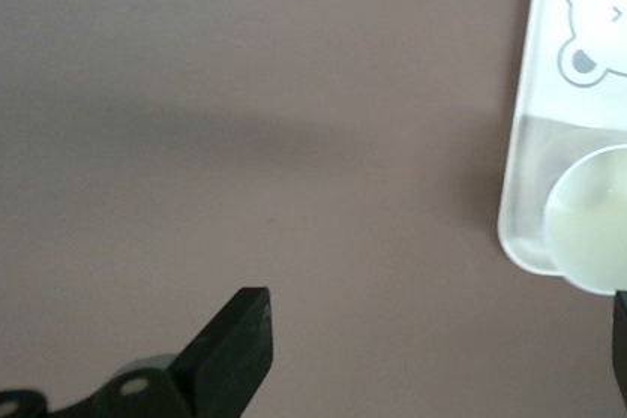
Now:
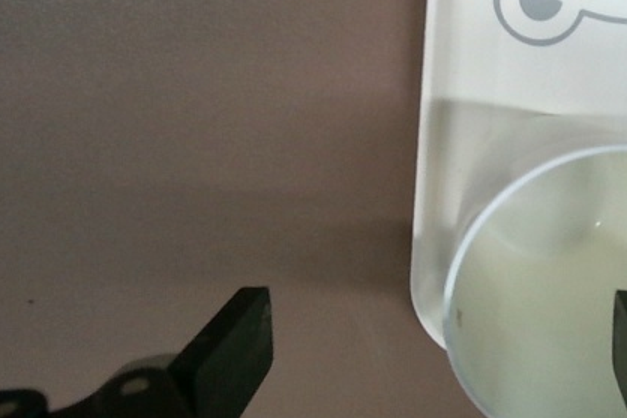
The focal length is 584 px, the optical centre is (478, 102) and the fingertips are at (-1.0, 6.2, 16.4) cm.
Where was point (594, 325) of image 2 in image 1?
[603, 254]
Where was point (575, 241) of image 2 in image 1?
[596, 203]
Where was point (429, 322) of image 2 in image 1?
[507, 246]
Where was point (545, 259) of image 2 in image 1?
[578, 212]
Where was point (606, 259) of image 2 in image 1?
[614, 213]
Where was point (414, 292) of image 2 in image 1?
[500, 228]
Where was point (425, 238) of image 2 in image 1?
[509, 197]
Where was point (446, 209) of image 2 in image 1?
[523, 179]
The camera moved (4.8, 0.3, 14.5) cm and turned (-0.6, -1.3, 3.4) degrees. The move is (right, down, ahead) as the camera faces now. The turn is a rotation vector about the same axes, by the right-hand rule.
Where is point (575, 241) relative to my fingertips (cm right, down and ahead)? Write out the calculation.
In image 1: (596, 203)
Lens distortion: small
Without the rotation = (596, 203) rotated by (0.6, 1.3, -3.4) degrees = (615, 190)
Disparity in y = 190 - 241 = -51 px
Pixels from centre = 190 - 102 = 88 px
Depth = (focal length · move down - pixels from centre · move ahead) / disparity = (584 · 0.3 - 88 · 14.5) / (-51) = (175.2 - 1276) / (-51) = -1100.8 / (-51) = 21.6 cm
Right of the camera = (x - centre x) · depth / focal length = (575 - 478) · 21.6 / 584 = 3.6 cm
Down from the camera = (y - centre y) · depth / focal length = (241 - 102) · 21.6 / 584 = 5.1 cm
Offset = (right, down, depth) - fingertips = (3.6, 5.1, 21.6) - (-1.0, 6.2, 16.4) = (4.6, -1.1, 5.2) cm
Would the fingertips close on that exact spot? no
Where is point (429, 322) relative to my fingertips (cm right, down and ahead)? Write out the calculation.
In image 1: (507, 246)
Lens distortion: small
Without the rotation = (507, 246) rotated by (0.6, 1.3, -3.4) degrees = (529, 237)
Disparity in x = 529 - 429 = 100 px
Pixels from centre = 529 - 478 = 51 px
Depth = (focal length · move right - pixels from centre · move ahead) / disparity = (584 · 4.8 - 51 · 14.5) / 100 = (2803.2 - 739.5) / 100 = 2063.7 / 100 = 20.6 cm
Right of the camera = (x - centre x) · depth / focal length = (429 - 478) · 20.6 / 584 = -1.7 cm
Down from the camera = (y - centre y) · depth / focal length = (322 - 102) · 20.6 / 584 = 7.8 cm
Offset = (right, down, depth) - fingertips = (-1.7, 7.8, 20.6) - (-1.0, 6.2, 16.4) = (-0.7, 1.6, 4.2) cm
Would the fingertips close on that exact spot? no
